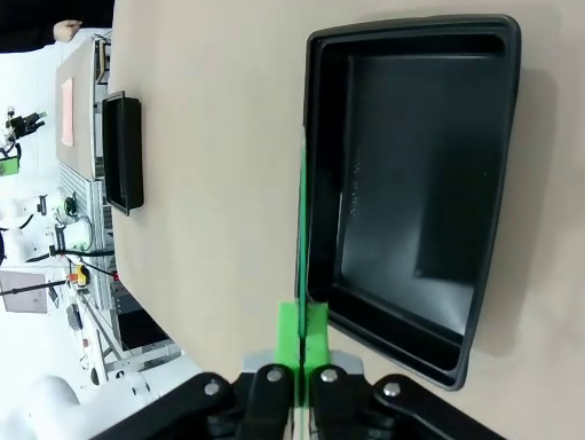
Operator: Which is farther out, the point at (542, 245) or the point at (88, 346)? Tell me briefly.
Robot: Probably the point at (88, 346).
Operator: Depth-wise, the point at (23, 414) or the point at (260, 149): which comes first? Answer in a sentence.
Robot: The point at (260, 149) is in front.
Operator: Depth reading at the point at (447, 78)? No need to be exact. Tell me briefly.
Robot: Roughly 0.21 m from the viewpoint.
